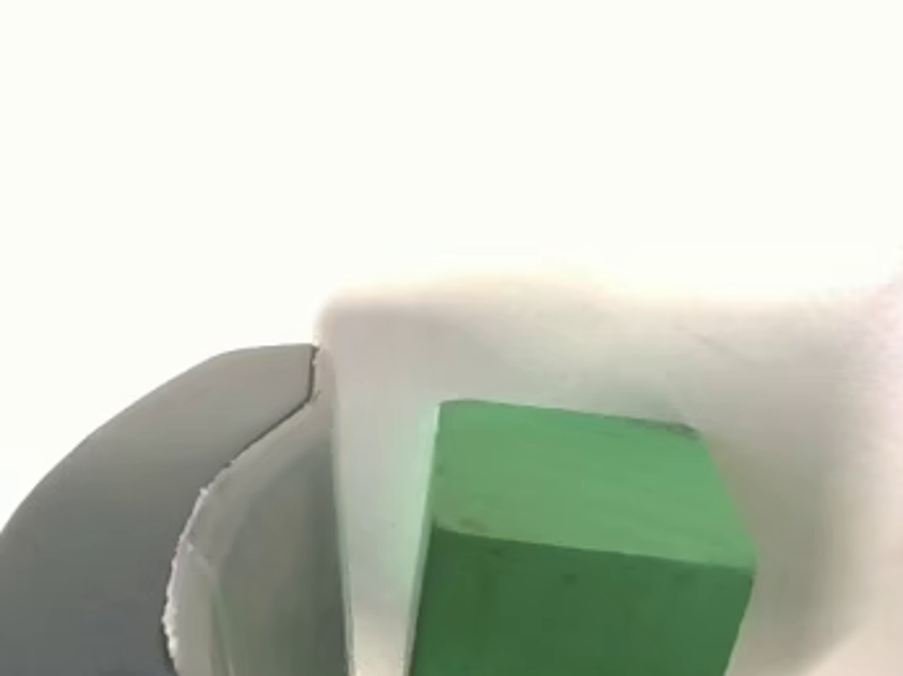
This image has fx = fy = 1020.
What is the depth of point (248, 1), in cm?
13.6
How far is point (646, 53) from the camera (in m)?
0.133
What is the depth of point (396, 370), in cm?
15.8
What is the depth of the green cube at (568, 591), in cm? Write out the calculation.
Physical size ≈ 4.0 cm
Opposite edges: (423, 573), (743, 613)
Size in pixels = √((743 - 423)² + (613 - 573)²) = 322 px
Distance = focal length × physical size / size in pixels = 1020 × 4.0 / 322 = 12.7 cm
